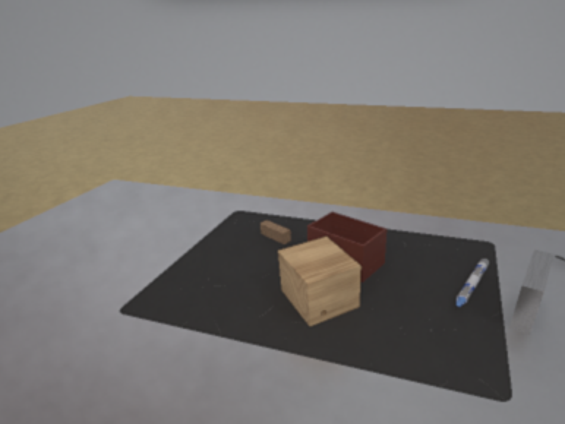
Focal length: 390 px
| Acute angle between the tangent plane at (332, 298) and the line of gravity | 0° |
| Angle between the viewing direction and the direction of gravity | 65° |
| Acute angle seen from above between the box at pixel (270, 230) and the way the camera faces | 42° |
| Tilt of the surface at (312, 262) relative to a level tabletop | 0° |
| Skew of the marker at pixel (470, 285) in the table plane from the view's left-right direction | 50° |
